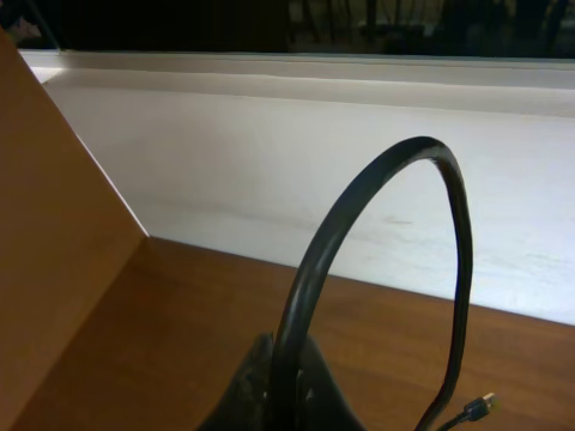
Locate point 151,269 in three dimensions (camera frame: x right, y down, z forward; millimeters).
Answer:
(-273, 110, 785)

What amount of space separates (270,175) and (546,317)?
479 millimetres

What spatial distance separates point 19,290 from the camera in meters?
0.610

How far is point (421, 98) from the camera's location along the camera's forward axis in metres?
0.404

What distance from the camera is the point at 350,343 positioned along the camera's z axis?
61.8 cm

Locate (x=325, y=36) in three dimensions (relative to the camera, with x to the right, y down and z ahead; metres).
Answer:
(0.046, -0.218, 0.472)

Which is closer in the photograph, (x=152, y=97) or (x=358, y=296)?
(x=152, y=97)

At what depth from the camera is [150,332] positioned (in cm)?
68.9

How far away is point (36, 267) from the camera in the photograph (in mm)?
631

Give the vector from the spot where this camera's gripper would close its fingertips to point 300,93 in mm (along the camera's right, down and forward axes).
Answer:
(15, -175, 357)

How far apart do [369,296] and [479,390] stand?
0.212 metres

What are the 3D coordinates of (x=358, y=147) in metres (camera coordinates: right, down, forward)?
(0.087, -0.082, 0.474)

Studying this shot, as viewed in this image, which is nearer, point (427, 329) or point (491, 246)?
point (491, 246)

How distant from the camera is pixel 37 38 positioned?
0.617 meters

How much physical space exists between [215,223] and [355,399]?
0.379 m

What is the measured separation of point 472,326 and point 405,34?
443mm

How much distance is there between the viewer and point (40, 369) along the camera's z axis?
2.133 ft

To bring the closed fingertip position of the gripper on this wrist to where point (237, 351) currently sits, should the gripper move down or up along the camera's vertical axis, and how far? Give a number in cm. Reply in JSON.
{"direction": "down", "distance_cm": 18.9}

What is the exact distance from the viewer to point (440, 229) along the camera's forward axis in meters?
0.530

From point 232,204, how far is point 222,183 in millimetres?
47

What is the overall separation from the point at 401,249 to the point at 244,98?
31.9 centimetres

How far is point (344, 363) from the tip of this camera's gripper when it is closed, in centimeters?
54.6

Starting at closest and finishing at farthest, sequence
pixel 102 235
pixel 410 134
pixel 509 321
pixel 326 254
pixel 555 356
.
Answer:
pixel 326 254 → pixel 410 134 → pixel 555 356 → pixel 509 321 → pixel 102 235

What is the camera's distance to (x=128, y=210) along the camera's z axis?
2.630 ft

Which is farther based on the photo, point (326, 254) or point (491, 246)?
point (491, 246)

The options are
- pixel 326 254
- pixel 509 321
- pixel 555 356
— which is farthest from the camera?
pixel 509 321

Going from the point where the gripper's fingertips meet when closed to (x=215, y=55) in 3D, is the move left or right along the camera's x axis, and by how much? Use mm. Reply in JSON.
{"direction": "left", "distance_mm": 95}
